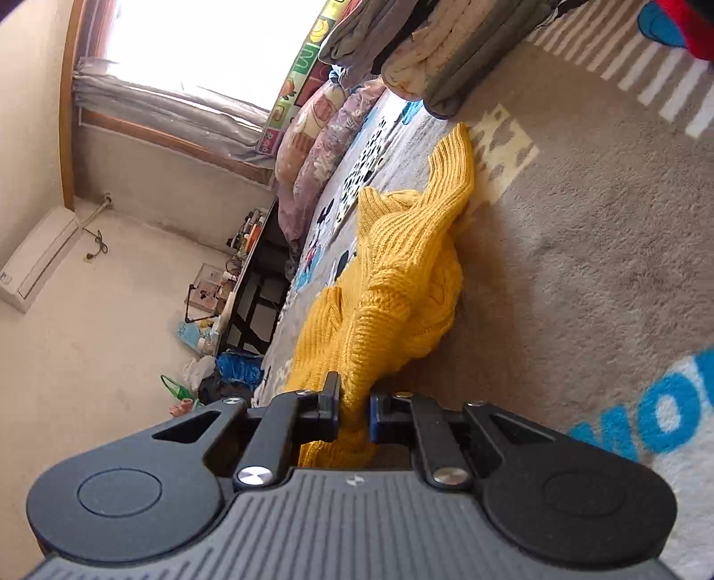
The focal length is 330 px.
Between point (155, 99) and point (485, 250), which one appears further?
point (155, 99)

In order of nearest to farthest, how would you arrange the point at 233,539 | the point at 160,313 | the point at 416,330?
the point at 233,539 → the point at 416,330 → the point at 160,313

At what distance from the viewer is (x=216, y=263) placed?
2317 mm

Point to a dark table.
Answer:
[255, 286]

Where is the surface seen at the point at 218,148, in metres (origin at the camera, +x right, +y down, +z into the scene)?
(-0.748, -0.855, 1.613)

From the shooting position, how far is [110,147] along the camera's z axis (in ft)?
5.539

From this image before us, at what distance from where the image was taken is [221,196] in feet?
6.638

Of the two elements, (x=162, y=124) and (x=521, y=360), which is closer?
(x=521, y=360)

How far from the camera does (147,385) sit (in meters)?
1.632

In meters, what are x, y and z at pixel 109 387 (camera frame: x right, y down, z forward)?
(-1.411, 0.495, 1.503)

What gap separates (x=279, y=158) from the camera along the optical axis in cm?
146.4

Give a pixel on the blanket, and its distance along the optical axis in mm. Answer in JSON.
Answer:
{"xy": [580, 268], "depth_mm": 143}

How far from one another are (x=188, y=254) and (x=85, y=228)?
0.915 metres

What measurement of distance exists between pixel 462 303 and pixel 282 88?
5.441 ft

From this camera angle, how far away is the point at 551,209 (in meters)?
0.175

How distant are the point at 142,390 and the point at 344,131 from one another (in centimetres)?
171.9

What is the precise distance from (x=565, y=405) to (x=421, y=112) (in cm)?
52.1

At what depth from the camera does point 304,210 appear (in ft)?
4.780

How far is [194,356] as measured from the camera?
1851mm
